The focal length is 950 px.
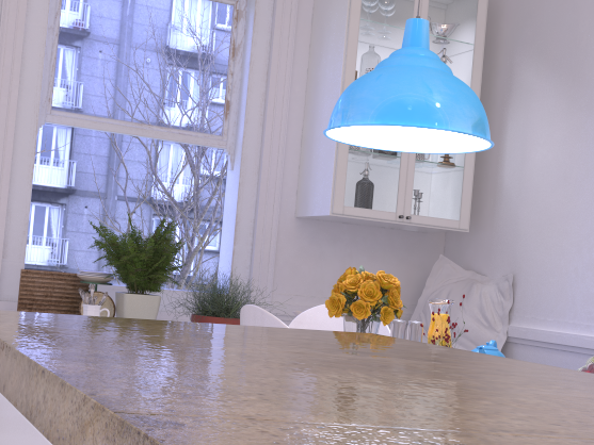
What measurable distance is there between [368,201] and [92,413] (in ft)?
13.6

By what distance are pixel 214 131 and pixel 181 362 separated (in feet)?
13.6

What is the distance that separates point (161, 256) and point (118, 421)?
3.56 metres

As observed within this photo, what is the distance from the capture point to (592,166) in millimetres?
4330

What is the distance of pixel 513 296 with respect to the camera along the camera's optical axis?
15.5 ft

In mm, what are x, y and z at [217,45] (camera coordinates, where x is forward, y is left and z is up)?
(4906, 412, 915)

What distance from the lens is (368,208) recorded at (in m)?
4.66

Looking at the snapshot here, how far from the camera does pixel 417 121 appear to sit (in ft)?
9.51

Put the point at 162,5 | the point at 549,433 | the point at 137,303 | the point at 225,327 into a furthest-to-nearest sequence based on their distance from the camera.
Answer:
1. the point at 162,5
2. the point at 137,303
3. the point at 225,327
4. the point at 549,433

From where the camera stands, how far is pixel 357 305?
2835 mm

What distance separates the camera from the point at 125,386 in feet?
2.00

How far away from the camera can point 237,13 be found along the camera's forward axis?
16.2 ft

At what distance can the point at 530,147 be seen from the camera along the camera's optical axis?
4.74 m

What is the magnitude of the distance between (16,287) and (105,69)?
115 centimetres

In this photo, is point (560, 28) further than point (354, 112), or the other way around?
point (560, 28)

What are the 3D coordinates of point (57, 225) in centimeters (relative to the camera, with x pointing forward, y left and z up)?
(770, 195, -2)

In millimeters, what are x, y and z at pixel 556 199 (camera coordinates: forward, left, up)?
(4527, -1239, 109)

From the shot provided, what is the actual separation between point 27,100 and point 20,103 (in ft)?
0.11

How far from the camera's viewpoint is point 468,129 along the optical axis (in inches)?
116

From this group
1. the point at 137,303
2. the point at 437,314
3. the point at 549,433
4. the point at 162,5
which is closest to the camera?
the point at 549,433

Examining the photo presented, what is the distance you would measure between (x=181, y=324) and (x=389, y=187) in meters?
3.44

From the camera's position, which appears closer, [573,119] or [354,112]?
[354,112]

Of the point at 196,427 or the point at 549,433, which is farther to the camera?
the point at 549,433
